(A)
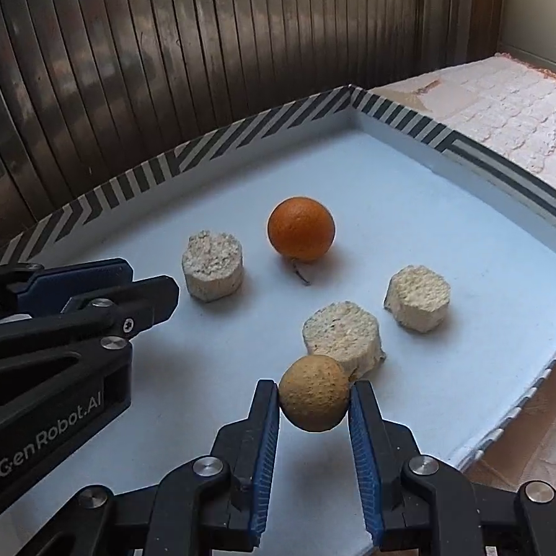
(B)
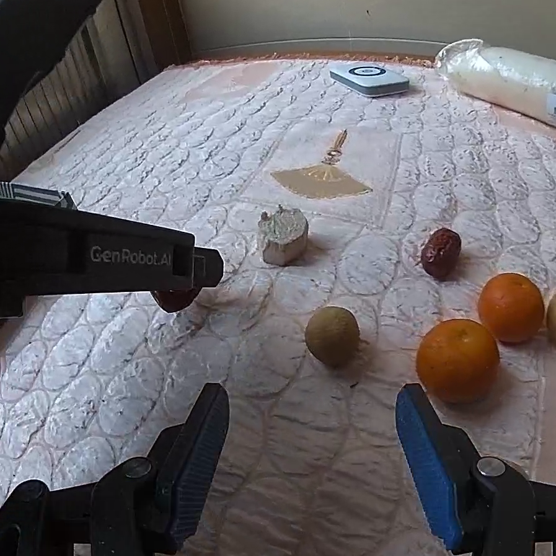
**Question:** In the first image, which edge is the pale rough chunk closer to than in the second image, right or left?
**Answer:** Right

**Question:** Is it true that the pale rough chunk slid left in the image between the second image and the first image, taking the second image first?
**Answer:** No

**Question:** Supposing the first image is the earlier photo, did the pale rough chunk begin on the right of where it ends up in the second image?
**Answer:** Yes

